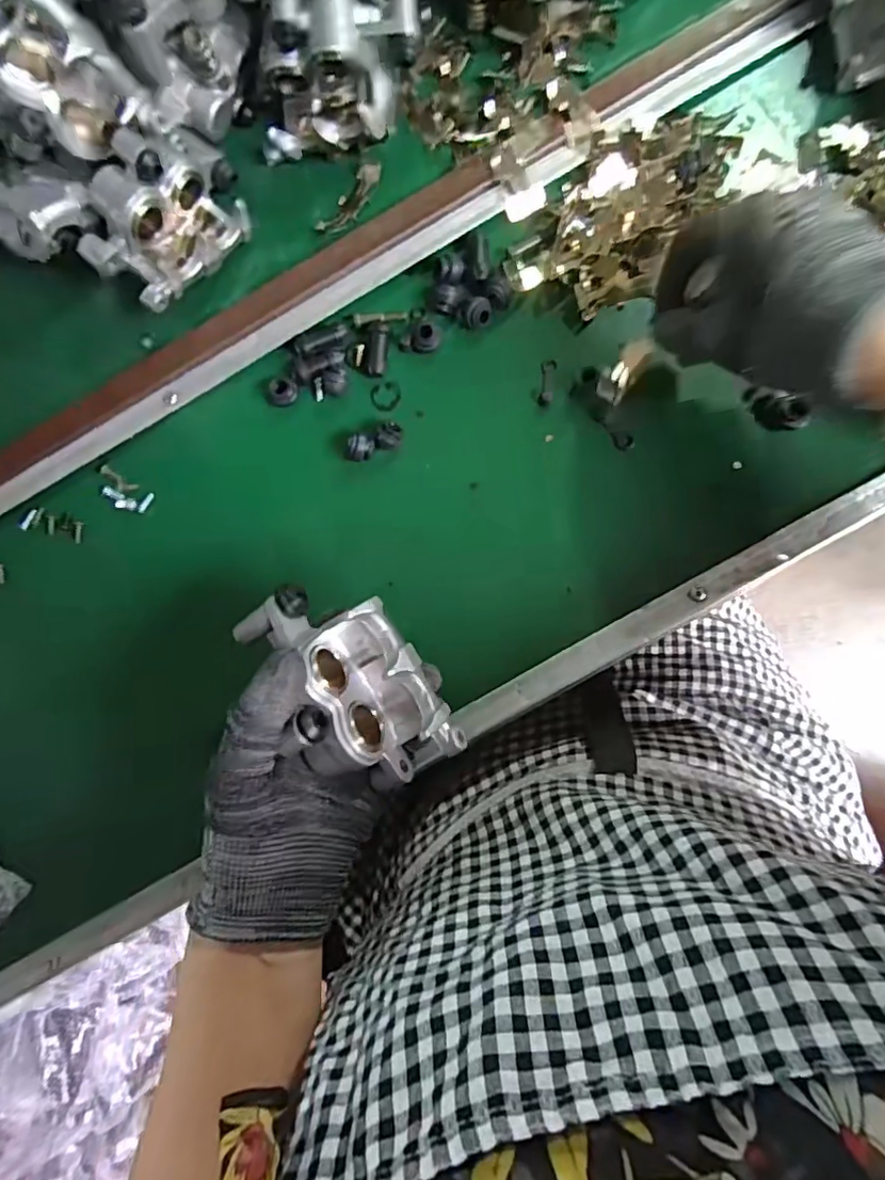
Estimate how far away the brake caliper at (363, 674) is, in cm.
29.0
